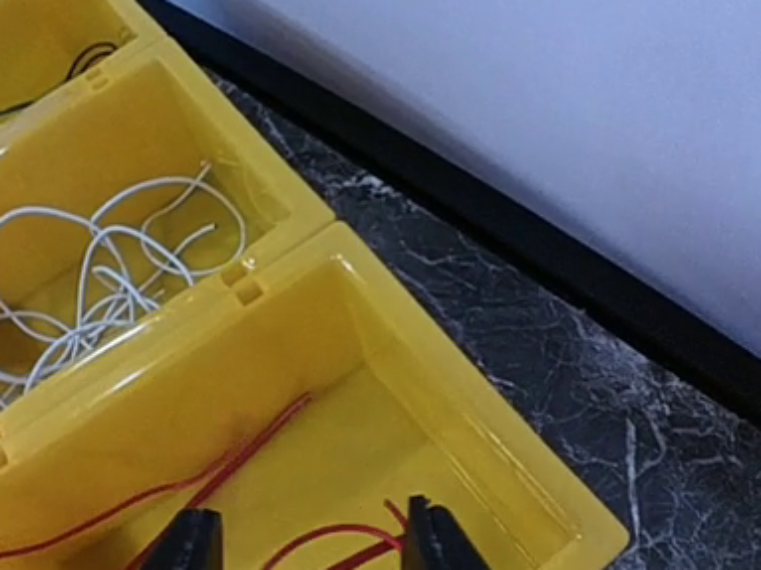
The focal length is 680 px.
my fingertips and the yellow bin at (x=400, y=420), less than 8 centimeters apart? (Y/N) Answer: N
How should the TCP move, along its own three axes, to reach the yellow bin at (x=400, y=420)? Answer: 3.1 centimeters to the right, 8.6 centimeters down, 11.2 centimeters forward
